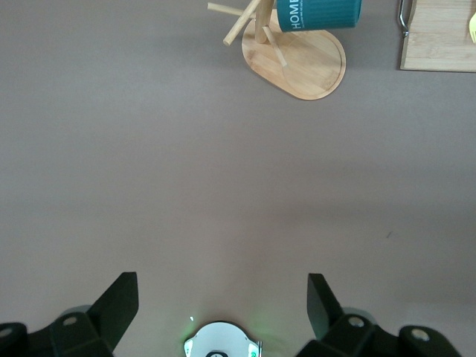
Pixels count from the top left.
Is the teal cup located at (x=298, y=15) right of the gripper or left of it?
right
Report the distance the teal cup located at (x=298, y=15) lies ahead of the fingertips along the gripper's heading. No need to be exact.
8 inches
